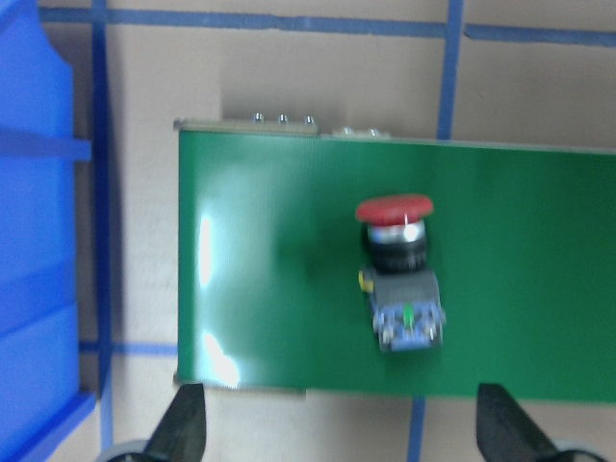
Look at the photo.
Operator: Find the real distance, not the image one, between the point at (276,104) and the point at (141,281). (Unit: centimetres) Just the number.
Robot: 16.2
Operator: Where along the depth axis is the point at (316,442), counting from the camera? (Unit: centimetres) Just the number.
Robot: 34.4
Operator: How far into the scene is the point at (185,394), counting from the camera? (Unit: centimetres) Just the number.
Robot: 13.5
